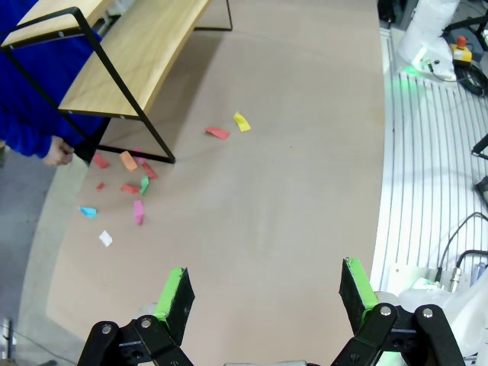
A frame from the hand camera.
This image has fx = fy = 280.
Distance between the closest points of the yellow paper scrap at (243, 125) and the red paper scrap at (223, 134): 0.8in
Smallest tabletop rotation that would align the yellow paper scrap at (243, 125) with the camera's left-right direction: 67 degrees
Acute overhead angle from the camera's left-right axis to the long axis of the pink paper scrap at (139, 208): 86 degrees
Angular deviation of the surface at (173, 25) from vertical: 89 degrees
